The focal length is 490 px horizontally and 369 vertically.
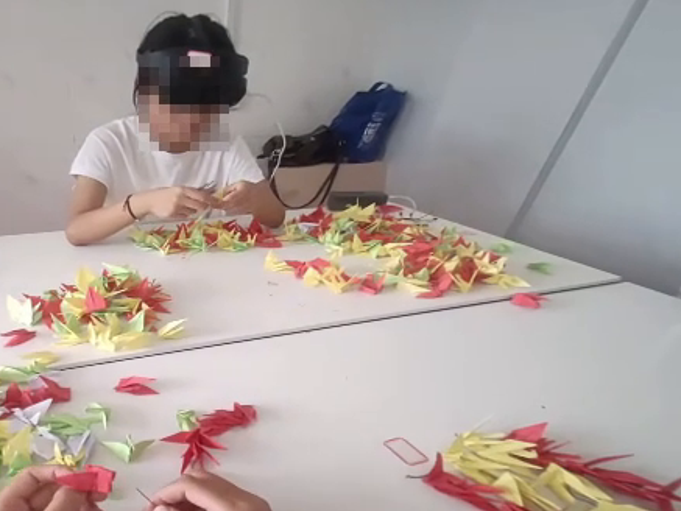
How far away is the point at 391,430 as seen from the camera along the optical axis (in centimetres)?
51.7

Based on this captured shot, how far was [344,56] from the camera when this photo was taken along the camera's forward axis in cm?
218.1

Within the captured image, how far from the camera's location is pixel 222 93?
2.803ft

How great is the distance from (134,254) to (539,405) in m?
0.69

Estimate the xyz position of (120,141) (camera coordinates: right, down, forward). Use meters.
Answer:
(-0.432, -0.306, 0.966)

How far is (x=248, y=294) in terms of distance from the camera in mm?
778

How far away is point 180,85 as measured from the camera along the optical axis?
0.81 metres

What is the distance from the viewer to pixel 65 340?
0.55 meters

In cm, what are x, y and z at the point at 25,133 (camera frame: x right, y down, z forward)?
(-111.1, -61.0, 165.4)

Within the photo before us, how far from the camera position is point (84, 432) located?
0.40m

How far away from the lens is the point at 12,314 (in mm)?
579

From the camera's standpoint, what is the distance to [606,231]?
79.75 inches

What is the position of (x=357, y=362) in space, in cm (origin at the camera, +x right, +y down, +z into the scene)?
(2.1, 17.8, 64.4)
